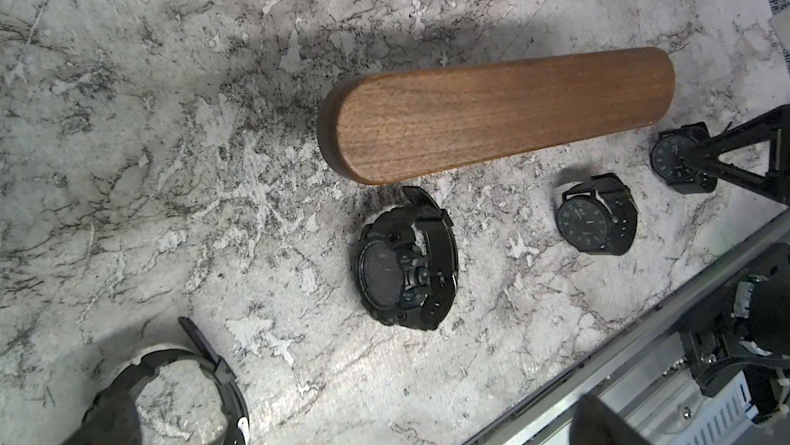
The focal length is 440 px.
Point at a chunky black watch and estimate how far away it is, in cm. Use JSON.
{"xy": [596, 216], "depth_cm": 32.1}
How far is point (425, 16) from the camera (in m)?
0.315
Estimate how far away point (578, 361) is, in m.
0.341
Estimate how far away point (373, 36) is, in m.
0.297
